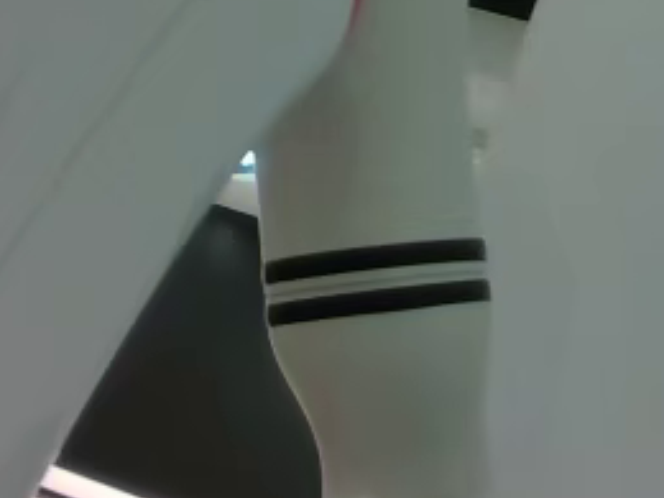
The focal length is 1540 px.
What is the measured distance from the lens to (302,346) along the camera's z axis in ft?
1.464

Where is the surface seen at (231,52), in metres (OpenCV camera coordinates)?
(-0.021, -0.042, 0.330)

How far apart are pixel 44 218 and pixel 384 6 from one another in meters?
0.171

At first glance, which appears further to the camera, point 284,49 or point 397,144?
point 397,144

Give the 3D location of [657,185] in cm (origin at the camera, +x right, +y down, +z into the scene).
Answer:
(16.6, -3.2, 77.6)

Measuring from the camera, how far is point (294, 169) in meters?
0.438

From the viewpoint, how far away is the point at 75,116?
0.275 m

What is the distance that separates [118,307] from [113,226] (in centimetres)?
2.5

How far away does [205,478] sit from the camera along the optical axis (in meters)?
5.883

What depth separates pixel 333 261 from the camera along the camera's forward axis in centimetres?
44.1

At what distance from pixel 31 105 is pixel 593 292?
553 mm

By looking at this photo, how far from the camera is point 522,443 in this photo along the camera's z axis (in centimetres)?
77.9

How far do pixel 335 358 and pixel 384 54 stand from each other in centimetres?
8.7

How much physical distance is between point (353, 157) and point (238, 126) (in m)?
0.086

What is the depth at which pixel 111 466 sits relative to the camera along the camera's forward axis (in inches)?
237.77

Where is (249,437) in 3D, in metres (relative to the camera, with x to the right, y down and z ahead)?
(-0.303, 0.699, 5.842)

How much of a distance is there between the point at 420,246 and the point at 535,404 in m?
0.357

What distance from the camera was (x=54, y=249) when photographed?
288mm

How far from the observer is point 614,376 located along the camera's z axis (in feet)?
2.521
